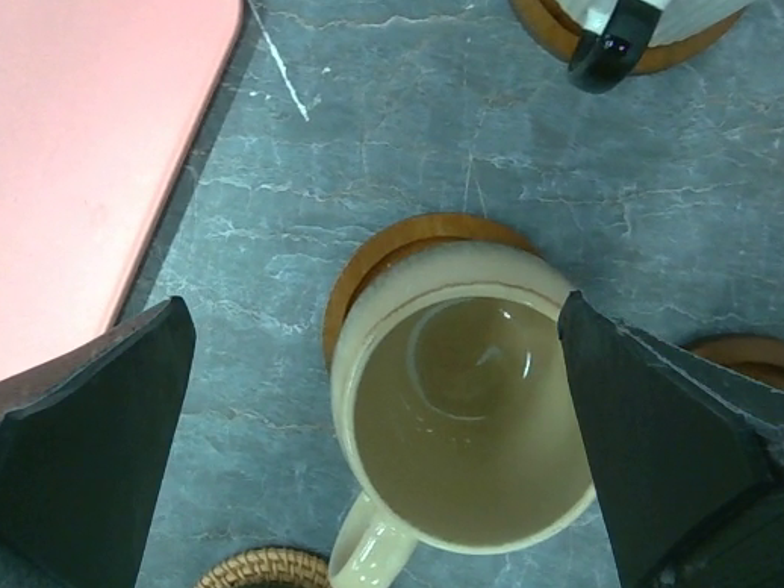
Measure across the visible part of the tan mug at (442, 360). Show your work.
True span ≈ 9.5 cm
Edges: (430, 247), (464, 551)
Span in the image = √((464 - 430)² + (551 - 247)²) = 306 px
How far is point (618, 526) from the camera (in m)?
0.12
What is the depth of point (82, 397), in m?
0.09
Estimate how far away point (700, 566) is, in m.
0.09
